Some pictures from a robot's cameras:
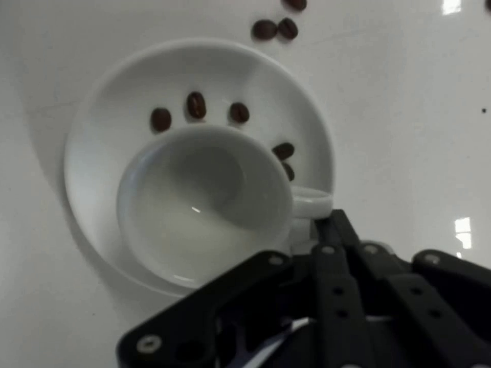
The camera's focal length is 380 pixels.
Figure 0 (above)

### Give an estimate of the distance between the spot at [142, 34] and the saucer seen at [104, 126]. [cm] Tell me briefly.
Straight line: 4.4 centimetres.

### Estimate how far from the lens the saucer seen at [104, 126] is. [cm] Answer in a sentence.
That's 17.5 centimetres.

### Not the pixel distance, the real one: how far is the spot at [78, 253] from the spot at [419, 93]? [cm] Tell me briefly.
Somewhere around 19.0 centimetres.

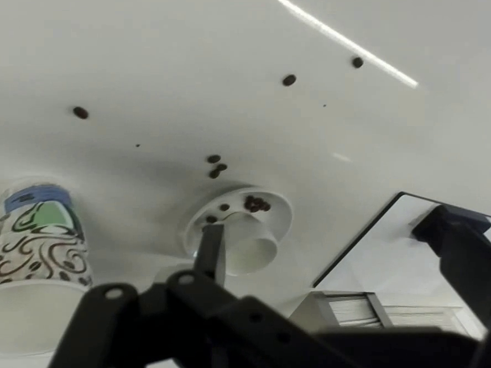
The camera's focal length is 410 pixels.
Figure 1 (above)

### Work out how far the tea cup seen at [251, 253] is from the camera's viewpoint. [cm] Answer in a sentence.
I'd say 44.8 centimetres.

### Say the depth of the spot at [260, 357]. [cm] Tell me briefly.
Roughly 8.1 centimetres.

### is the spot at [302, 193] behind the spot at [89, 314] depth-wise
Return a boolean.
True

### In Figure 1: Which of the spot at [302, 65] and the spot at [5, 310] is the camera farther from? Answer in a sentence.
The spot at [302, 65] is more distant.

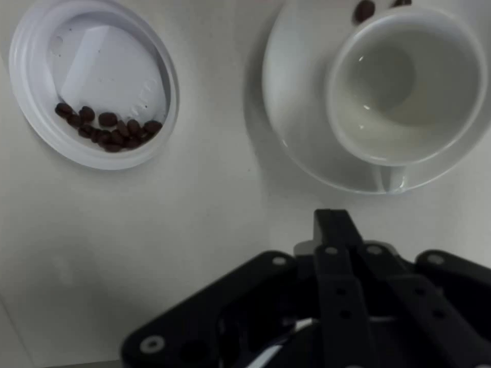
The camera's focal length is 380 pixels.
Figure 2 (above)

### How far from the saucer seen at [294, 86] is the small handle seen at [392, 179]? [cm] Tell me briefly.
About 7.3 centimetres apart.

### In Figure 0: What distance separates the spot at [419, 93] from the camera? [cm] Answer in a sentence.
The depth is 18.2 centimetres.

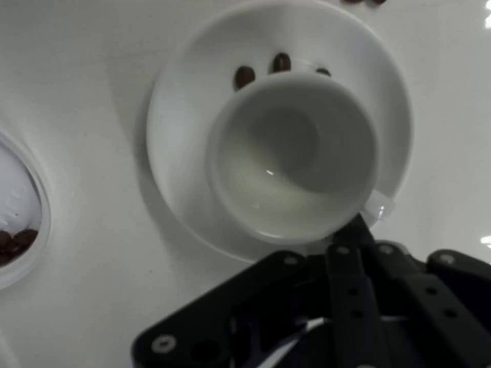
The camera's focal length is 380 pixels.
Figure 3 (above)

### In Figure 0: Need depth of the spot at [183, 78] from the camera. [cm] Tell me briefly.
Around 17.2 centimetres.

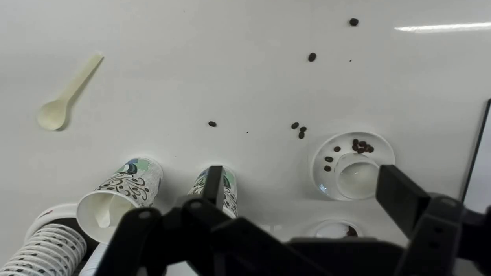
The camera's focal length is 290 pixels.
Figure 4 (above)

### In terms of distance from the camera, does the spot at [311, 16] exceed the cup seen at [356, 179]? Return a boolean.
False

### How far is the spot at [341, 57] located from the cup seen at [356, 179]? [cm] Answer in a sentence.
My estimate is 17.7 centimetres.

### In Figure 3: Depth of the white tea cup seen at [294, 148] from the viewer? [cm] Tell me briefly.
Maybe 17.9 centimetres.

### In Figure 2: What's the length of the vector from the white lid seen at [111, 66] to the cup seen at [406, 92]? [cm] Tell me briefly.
Around 16.2 centimetres.

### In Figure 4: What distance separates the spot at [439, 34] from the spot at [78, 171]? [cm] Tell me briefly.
approx 56.0 centimetres

